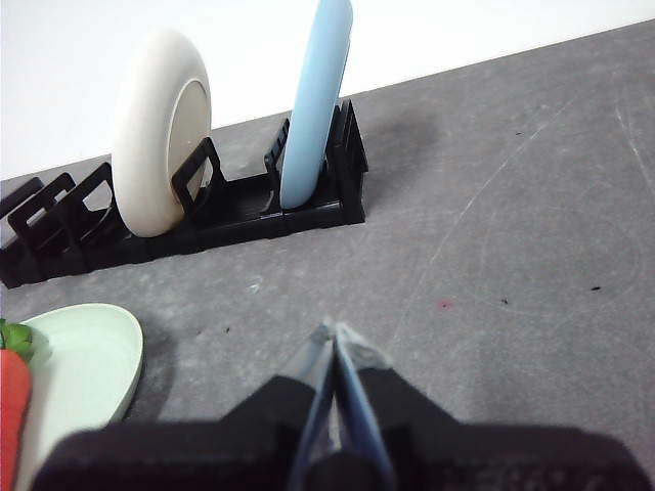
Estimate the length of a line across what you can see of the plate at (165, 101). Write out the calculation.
Physical span ~ 18.2 cm
Edge pixels: (151, 235), (172, 30)
Span in the image = sqrt((172 - 151)**2 + (235 - 30)**2) = 206 px
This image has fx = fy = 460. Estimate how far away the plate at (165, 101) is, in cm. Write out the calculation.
Depth = focal length * physical span / span in the image = 460 * 18.2 / 206 = 40.6 cm
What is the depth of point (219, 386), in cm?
29.8
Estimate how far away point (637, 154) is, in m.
0.380
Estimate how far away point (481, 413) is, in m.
0.233
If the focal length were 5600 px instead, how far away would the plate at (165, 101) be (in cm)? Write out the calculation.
Depth = focal length * physical span / span in the image = 5600 * 18.2 / 206 = 494.8 cm
